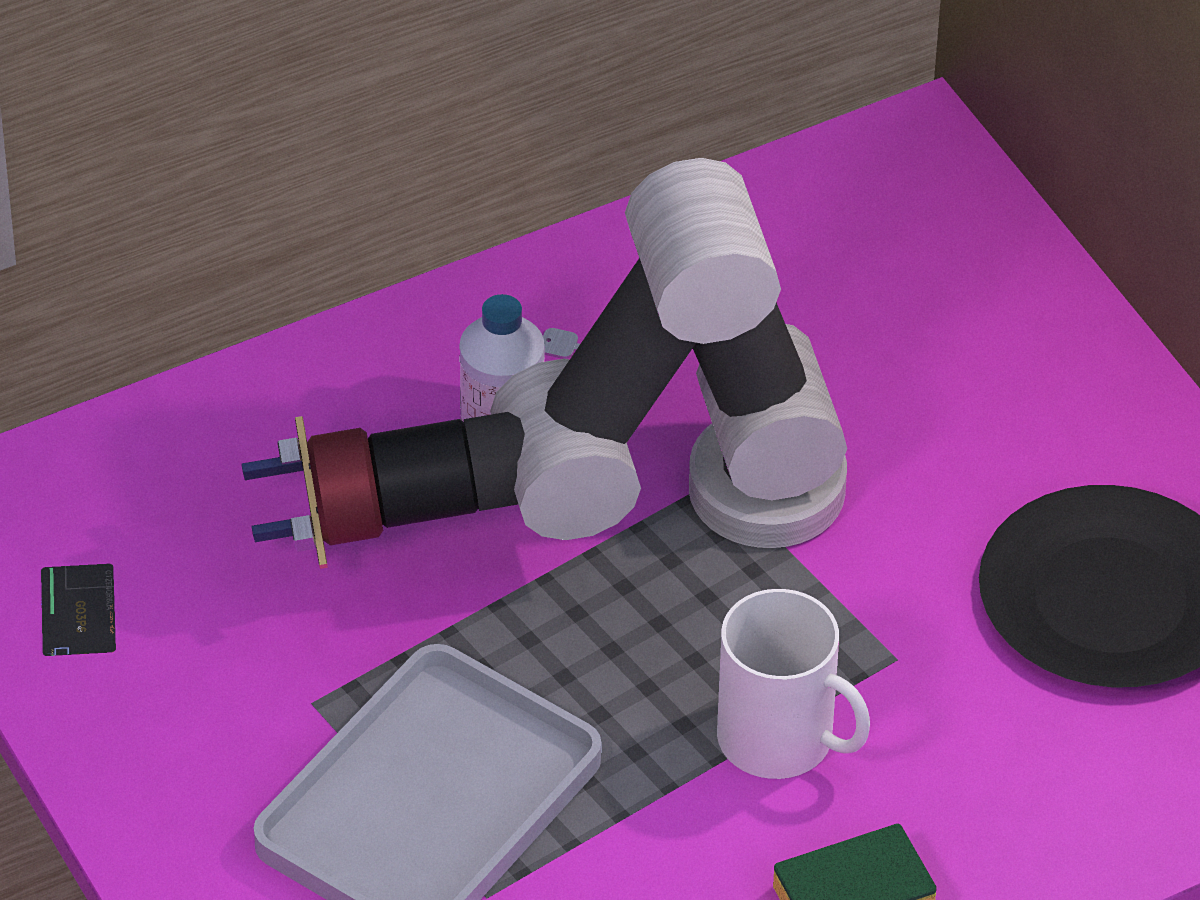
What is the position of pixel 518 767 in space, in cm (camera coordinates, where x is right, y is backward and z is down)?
(-5.9, -392.5, 23.0)

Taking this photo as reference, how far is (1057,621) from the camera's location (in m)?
4.02

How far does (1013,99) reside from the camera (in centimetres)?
430.6

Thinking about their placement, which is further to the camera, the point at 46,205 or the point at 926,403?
the point at 46,205

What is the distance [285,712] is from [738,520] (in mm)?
373

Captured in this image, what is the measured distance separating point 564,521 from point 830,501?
22.0 cm

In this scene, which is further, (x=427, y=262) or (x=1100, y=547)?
(x=427, y=262)

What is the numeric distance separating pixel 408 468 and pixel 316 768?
0.23 metres

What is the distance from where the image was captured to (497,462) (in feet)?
12.96

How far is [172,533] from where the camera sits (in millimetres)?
4076

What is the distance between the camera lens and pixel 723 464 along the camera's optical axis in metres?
4.08

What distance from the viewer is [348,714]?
3960 millimetres

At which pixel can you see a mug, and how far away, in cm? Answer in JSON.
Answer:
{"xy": [782, 685], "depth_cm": 384.6}

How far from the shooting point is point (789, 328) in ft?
13.28

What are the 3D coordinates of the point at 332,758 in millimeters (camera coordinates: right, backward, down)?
(-194, -3919, 224)

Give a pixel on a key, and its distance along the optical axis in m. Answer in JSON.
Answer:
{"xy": [560, 343], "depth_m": 4.207}

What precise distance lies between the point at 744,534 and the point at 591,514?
145mm

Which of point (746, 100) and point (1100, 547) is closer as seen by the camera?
point (1100, 547)

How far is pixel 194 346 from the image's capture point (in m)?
5.29
